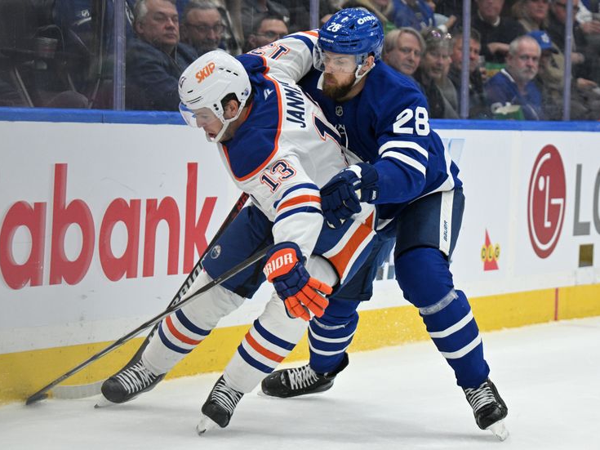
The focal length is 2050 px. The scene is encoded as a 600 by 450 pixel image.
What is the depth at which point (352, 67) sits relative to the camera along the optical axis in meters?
5.59

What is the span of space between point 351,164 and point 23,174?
1022 millimetres

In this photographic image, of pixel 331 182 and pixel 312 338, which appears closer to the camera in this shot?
pixel 331 182

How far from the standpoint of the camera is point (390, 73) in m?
5.82

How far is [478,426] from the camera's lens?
582cm

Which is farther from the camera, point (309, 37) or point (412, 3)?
point (412, 3)

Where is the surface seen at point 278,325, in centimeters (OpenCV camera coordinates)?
(-6, 27, 557)

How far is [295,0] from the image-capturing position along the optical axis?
7953 millimetres

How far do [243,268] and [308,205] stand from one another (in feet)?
1.85

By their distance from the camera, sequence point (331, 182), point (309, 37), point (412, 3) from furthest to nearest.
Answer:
point (412, 3) → point (309, 37) → point (331, 182)

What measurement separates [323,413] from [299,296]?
50.5 inches

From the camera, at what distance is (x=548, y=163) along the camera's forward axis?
9.61 meters

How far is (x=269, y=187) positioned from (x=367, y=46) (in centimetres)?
54

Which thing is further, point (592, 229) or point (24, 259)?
point (592, 229)

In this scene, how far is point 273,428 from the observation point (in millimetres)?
5946

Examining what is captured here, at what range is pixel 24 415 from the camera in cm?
606

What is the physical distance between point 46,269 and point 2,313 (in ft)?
0.76

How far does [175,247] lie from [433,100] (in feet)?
7.17

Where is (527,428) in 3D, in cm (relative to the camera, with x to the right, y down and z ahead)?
(68, 61, 609)

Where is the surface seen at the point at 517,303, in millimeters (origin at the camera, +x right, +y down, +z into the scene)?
(1002, 362, 9441)

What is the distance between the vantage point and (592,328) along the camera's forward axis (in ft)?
31.2

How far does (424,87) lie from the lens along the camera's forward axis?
891cm

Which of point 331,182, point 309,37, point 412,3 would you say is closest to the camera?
point 331,182
